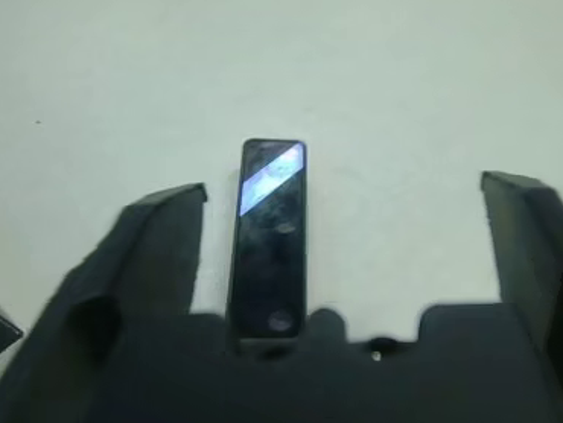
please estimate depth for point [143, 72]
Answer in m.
0.249
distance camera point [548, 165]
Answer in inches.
8.4
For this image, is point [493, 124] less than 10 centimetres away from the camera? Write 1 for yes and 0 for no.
0
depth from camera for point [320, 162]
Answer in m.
0.216
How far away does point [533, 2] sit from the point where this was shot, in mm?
293
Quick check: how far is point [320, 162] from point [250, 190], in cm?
4.6
